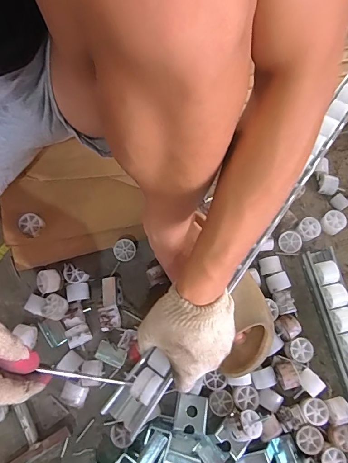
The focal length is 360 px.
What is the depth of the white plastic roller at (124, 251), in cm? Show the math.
Edges: (124, 238), (124, 262)
Physical size ≈ 3.9 cm
Apparent size = 262 - 238 = 24 px
Distance from the camera = focal length * physical size / apparent size = 360 * 3.9 / 24 = 58.5 cm
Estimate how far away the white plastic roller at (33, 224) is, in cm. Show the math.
Edges: (17, 224), (45, 224)
Physical size ≈ 4.4 cm
Apparent size = 45 - 17 = 28 px
Distance from the camera = focal length * physical size / apparent size = 360 * 4.4 / 28 = 56.6 cm
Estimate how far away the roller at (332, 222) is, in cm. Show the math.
Edges: (320, 222), (347, 222)
Physical size ≈ 4.4 cm
Apparent size = 347 - 320 = 27 px
Distance from the camera = focal length * physical size / apparent size = 360 * 4.4 / 27 = 58.7 cm
